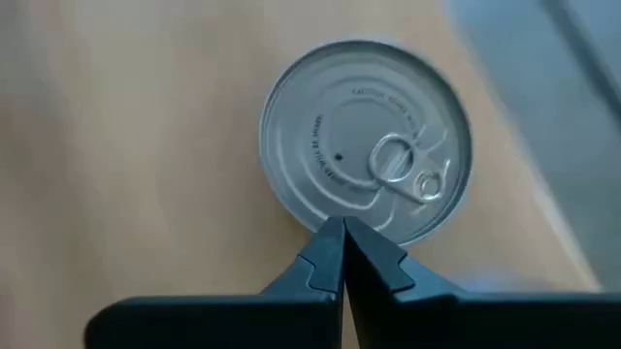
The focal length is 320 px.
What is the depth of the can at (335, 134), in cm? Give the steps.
Physical size ≈ 8.8 cm
Edges: (260, 123), (472, 156)
Apparent size = √((472 − 260)² + (156 − 123)²) = 215 px
Depth = focal length × physical size ÷ apparent size = 320 × 8.8 ÷ 215 = 13.1 cm
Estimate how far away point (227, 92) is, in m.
0.149
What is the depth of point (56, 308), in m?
0.164
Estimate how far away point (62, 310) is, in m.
0.164
